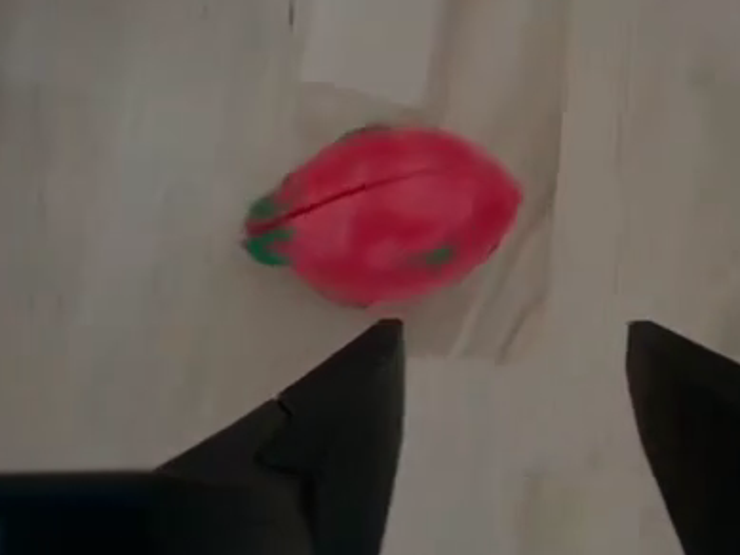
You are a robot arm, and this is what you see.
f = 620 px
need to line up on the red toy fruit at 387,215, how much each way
left: 2.8 cm, then up: 1.2 cm
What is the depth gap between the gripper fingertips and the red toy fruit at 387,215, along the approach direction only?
approximately 4.4 cm
